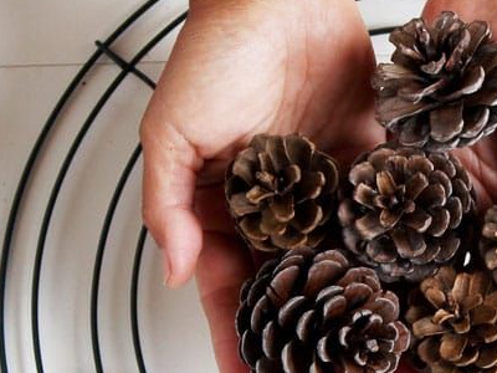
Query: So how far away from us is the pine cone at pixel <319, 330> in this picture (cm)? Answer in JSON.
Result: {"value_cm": 57.4}
